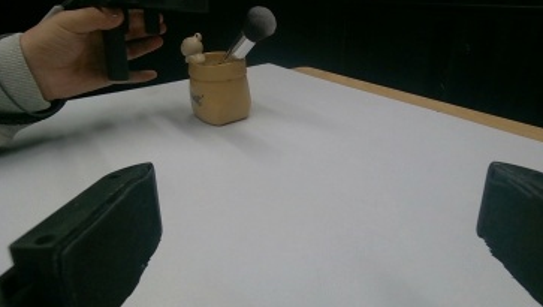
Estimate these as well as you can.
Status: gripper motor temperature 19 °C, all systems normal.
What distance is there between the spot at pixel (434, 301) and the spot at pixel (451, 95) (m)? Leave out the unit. 1.604
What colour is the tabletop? White.
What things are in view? A tan holder, a brush, a small figure, a hand with a black device, a table and gripper jaws.
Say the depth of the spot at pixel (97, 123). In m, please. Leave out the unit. 0.438
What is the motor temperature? The gripper motor temperature is 19 °C.
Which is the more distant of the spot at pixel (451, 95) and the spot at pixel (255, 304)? spot at pixel (451, 95)
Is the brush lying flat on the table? No, it's standing in the holder.
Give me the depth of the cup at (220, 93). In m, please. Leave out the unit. 0.397
